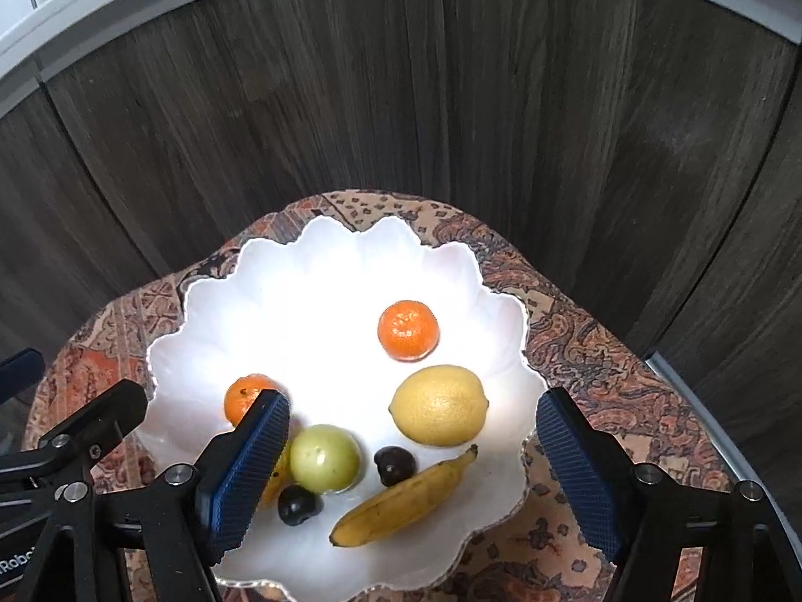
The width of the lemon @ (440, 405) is 6.2 centimetres.
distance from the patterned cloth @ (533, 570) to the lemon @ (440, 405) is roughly 13.5 centimetres
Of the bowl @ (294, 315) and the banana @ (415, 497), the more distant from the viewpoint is the bowl.
